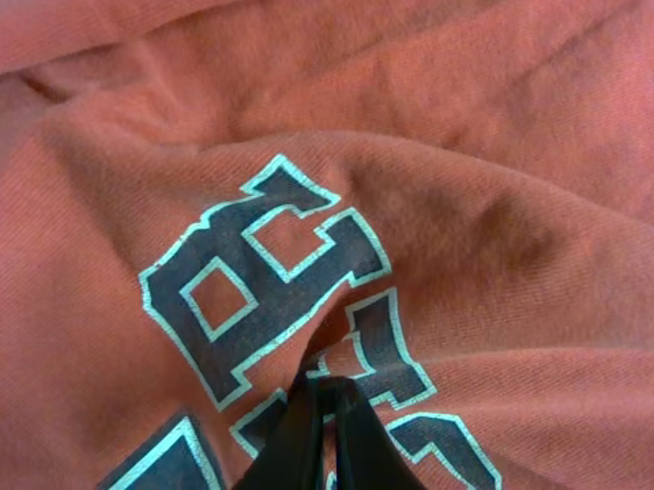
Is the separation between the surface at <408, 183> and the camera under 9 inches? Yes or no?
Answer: Yes.
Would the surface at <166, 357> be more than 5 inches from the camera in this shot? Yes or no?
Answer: No.
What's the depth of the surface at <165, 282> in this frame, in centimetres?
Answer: 9.5
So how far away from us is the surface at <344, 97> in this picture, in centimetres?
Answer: 10.0
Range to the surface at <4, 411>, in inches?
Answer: 3.6
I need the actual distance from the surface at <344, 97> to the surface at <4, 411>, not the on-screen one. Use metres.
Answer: 0.098
